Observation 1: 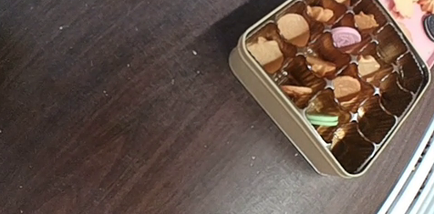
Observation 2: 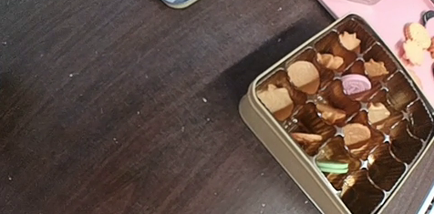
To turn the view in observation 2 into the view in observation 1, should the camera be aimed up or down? Down.
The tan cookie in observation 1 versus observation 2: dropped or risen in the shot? Risen.
